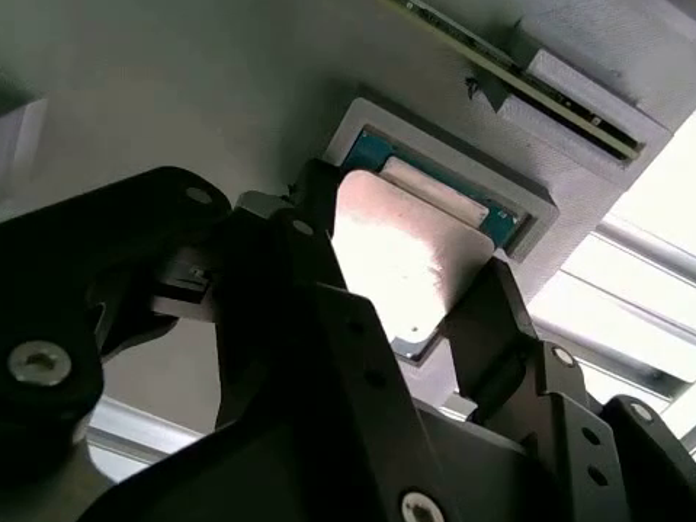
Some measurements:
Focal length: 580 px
Give me the range from the camera to the cpu at column 393, row 269. Answer in m. Round it.
Answer: It's about 0.15 m away.
Tell me the distance from the camera to the spot at pixel column 182, row 253. Answer in m. Round it.
Answer: It's 0.10 m away.
Guess how far the spot at pixel column 323, row 292 is from the lens. Answer in m. Round it.
Answer: Estimated at 0.09 m.
Distance of the spot at pixel column 64, row 371 relative to the cpu at column 393, row 269 (m)? Round it.
Answer: Just about 0.09 m.
Find the depth of the spot at pixel column 440, row 237. Answer in m. Round it.
Answer: That's 0.14 m.
The spot at pixel column 257, row 135 farther than the spot at pixel column 243, row 487 by (m)? Round it.
Answer: The spot at pixel column 257, row 135 is farther by 0.08 m.
Need to know if the spot at pixel column 64, row 371 is further from the camera than the spot at pixel column 416, row 367.
Answer: no
